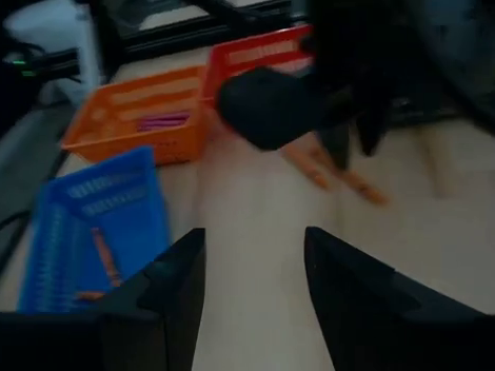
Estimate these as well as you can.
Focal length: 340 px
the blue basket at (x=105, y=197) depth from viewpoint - 349 mm
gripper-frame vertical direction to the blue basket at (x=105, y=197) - down
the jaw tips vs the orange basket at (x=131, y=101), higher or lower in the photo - lower
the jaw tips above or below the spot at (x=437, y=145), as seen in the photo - below
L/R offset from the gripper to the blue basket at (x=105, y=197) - left 132 mm
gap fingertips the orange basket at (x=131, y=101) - 376 mm
